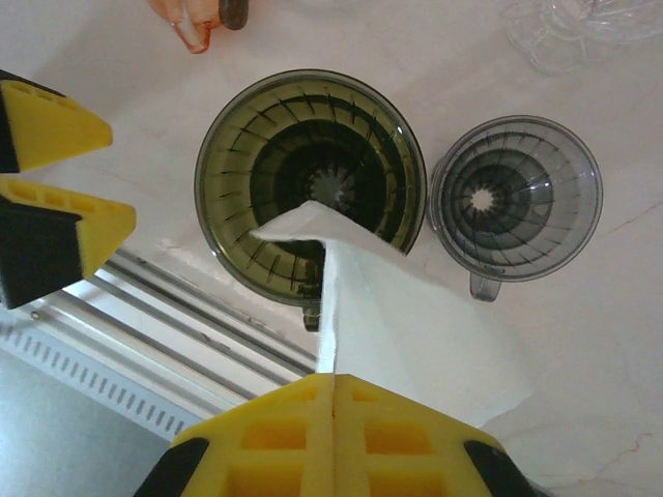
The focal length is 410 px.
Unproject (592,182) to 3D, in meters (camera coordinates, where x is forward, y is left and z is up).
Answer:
(0.254, -0.165, 0.041)

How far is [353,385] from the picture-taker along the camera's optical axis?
8.3 centimetres

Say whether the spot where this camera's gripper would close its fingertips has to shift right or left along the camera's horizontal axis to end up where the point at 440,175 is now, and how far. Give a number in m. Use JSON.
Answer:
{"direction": "right", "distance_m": 0.070}

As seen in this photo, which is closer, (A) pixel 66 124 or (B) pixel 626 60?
(A) pixel 66 124

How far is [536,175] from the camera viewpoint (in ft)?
0.946

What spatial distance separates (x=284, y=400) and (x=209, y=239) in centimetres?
13.3

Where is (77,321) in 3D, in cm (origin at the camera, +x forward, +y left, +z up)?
(39.8, 24.9, -7.2)

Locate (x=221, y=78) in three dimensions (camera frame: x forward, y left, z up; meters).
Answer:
(0.350, 0.094, 0.147)

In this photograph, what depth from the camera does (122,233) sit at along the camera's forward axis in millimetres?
210

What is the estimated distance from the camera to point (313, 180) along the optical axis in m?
0.165

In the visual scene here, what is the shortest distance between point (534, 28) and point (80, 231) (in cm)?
34.6

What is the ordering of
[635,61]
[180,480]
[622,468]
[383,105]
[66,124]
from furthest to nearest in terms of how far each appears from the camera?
[622,468] > [635,61] > [66,124] > [383,105] > [180,480]

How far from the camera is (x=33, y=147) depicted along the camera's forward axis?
0.259 meters

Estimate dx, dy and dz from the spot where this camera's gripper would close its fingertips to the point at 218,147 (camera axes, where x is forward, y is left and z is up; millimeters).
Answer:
(95, 53, 81)

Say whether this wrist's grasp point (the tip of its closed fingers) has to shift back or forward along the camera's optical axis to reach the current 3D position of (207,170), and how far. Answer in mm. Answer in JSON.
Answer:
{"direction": "forward", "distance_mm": 96}

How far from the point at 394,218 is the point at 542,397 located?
300 mm

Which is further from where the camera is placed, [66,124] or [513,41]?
[513,41]

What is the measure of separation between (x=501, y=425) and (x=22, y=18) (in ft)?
1.853

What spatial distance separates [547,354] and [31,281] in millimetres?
373

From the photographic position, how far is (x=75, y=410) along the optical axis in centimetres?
41.3

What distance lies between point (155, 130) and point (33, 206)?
0.692 ft

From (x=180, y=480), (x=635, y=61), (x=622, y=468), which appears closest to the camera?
(x=180, y=480)

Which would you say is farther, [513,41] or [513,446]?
[513,446]

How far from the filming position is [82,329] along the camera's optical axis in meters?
0.398

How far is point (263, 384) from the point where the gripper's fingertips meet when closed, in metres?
0.312

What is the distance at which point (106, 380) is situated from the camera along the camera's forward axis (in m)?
0.403

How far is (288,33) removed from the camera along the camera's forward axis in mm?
339
